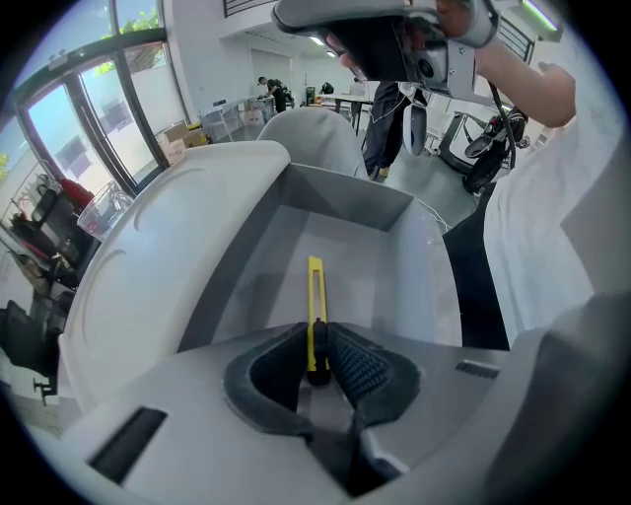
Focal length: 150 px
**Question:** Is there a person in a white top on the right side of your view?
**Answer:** Yes, there is.

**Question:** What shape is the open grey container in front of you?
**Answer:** Rectangular, like an open box.

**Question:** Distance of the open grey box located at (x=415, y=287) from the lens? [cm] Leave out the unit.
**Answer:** 9.5

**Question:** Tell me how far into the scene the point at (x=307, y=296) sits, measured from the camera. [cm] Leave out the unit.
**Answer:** 12.3

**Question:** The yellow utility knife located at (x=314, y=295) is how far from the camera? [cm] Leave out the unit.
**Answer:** 12.3

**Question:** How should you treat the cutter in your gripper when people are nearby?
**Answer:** Keep the blade pointed away from them.

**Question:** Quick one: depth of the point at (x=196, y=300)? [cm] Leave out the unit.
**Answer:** 6.2

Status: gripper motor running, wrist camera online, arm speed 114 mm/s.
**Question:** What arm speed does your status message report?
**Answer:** My status message reports an arm speed of 114 mm/s.

